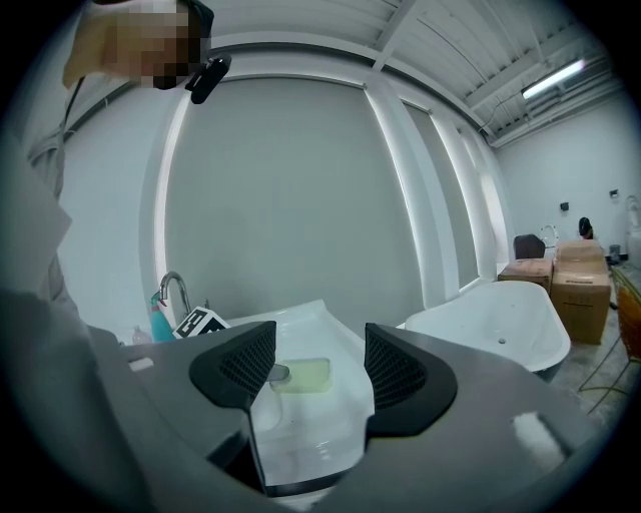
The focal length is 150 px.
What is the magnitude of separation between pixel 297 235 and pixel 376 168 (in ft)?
2.333

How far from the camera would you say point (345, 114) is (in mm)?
906

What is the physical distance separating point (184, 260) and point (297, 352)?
667 millimetres

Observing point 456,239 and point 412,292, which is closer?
point 412,292

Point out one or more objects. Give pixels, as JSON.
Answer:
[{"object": "soap dish", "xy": [300, 374]}]

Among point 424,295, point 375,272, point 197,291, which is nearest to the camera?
point 197,291

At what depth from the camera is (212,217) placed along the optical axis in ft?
2.075

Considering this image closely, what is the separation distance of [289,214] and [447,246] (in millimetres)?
992

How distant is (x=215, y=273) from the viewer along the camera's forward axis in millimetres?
617

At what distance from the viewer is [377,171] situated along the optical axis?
0.921 metres

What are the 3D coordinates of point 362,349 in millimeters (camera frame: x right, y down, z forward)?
(101, 242, 329)

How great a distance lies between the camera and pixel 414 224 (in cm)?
94.9

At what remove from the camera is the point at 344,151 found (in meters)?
0.863

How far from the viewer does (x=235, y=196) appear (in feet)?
2.201

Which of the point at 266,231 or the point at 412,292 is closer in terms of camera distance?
the point at 266,231

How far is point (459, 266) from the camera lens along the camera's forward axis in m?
1.036

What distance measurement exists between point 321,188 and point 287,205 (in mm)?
210

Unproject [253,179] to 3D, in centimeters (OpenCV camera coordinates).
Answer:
(-34.8, -37.0, 70.1)
